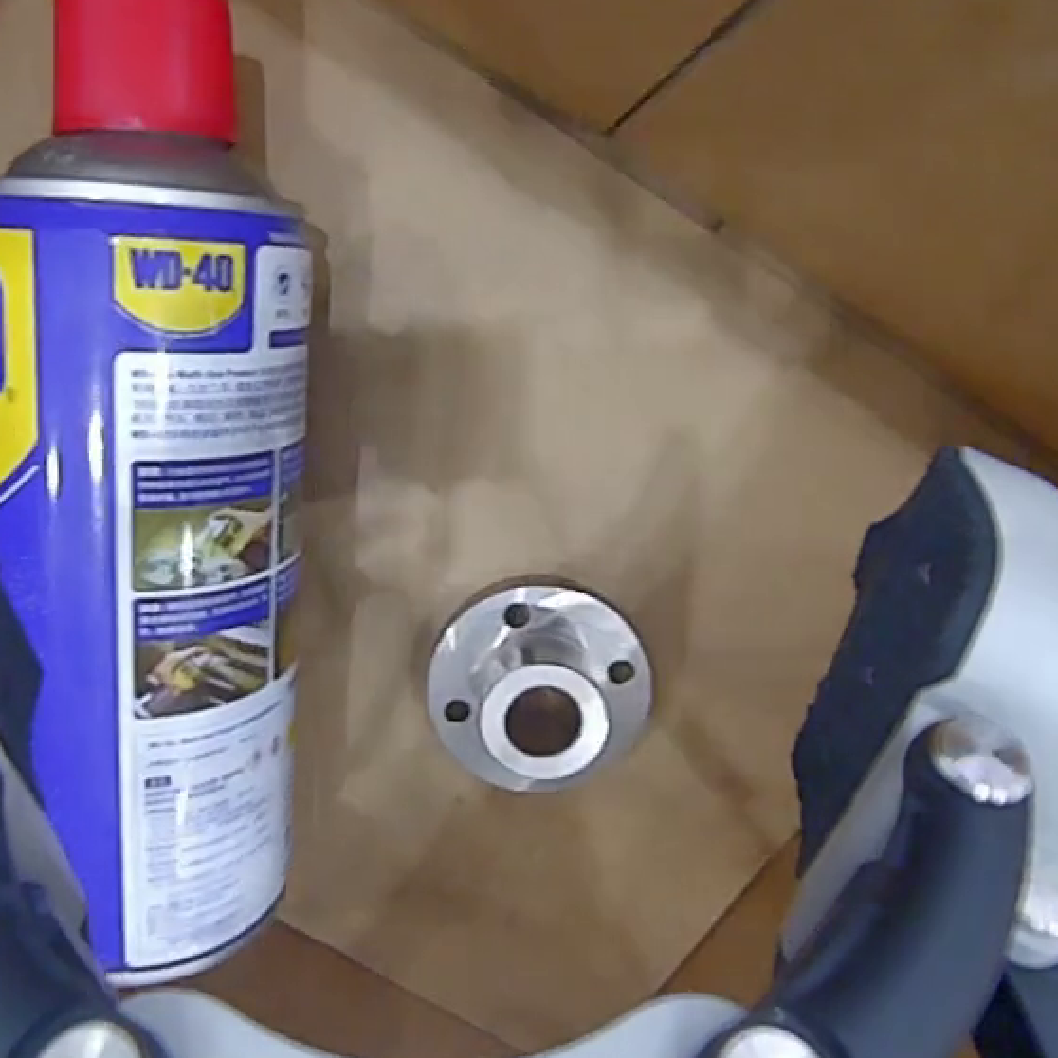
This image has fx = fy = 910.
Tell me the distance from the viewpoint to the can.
Around 5.8 inches
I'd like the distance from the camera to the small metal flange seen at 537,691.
Around 8.5 inches
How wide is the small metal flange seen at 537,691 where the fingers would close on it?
Around 2.2 inches
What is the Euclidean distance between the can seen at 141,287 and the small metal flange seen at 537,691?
Around 5.0 inches
